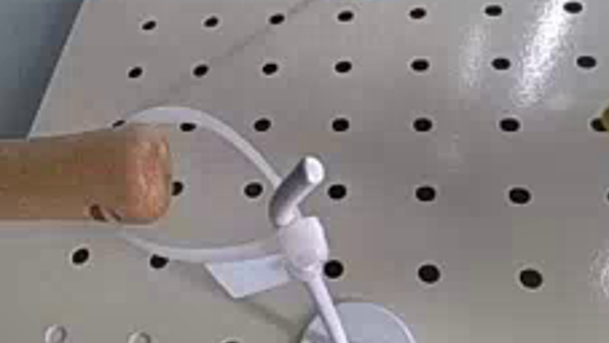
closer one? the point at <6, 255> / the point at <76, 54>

the point at <6, 255>

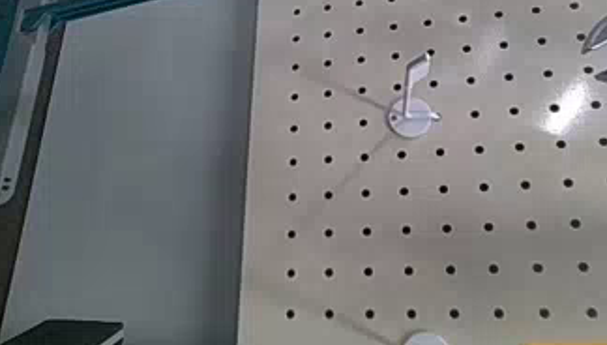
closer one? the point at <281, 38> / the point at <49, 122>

the point at <281, 38>

